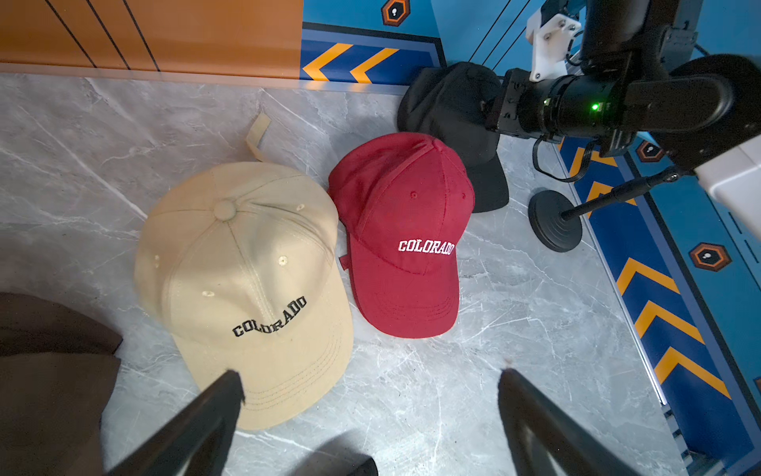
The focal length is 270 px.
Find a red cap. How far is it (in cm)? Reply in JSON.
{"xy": [400, 190], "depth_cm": 30.5}
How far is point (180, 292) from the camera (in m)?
0.207
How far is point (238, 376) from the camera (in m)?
0.091
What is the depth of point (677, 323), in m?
0.499
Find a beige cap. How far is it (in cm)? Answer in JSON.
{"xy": [239, 283], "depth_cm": 21.2}
